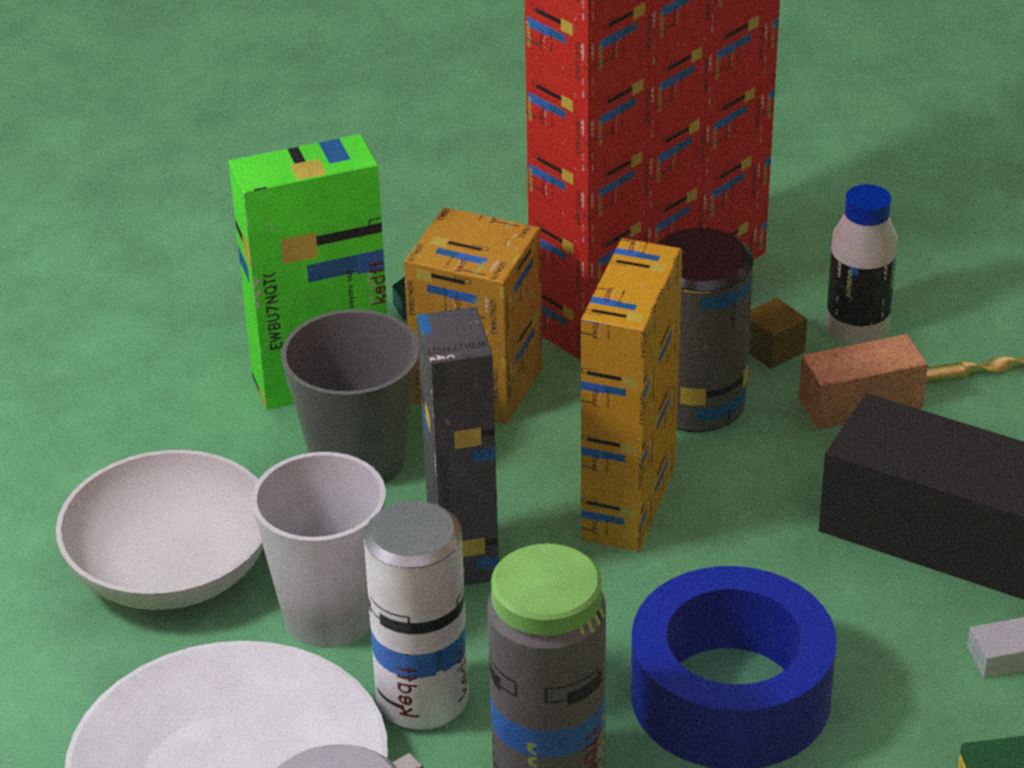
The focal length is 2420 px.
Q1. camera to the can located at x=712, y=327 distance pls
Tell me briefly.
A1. Roughly 152 cm from the viewpoint.

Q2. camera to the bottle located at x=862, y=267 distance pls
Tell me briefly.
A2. Roughly 161 cm from the viewpoint.

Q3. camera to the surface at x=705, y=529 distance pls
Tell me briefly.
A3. Roughly 151 cm from the viewpoint.

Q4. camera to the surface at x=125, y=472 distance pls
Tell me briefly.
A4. Roughly 151 cm from the viewpoint.

